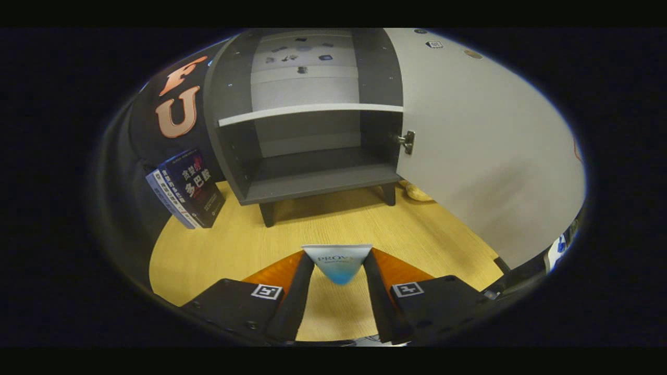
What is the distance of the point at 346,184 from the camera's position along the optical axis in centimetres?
38.4

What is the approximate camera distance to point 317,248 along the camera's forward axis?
13.2cm

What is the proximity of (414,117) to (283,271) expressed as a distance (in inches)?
14.53

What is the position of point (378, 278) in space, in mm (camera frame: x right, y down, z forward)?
(26, 63, 98)

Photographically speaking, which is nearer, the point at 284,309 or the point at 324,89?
the point at 284,309

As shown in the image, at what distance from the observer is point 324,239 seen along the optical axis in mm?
354

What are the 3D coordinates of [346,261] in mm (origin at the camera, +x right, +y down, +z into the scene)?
(7, 68, 139)

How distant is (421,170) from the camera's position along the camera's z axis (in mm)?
326

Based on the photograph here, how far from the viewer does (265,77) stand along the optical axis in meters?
0.385

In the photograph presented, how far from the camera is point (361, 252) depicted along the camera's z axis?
13.4cm

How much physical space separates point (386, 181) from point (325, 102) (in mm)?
379

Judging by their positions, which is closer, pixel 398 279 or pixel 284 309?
pixel 284 309

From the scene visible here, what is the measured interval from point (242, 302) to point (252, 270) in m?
0.281

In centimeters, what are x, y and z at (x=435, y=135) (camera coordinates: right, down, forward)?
(17.9, -12.3, 26.0)

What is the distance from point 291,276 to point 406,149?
36.0 centimetres

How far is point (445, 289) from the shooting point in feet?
0.205

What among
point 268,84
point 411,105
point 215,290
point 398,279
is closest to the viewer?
point 215,290

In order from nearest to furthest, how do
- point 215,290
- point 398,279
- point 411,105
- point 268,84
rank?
point 215,290 → point 398,279 → point 411,105 → point 268,84

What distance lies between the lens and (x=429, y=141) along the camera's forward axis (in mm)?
281

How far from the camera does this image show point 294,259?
12.9cm

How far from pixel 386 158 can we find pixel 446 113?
0.848ft

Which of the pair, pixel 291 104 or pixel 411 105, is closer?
pixel 411 105

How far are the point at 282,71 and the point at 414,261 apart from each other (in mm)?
702
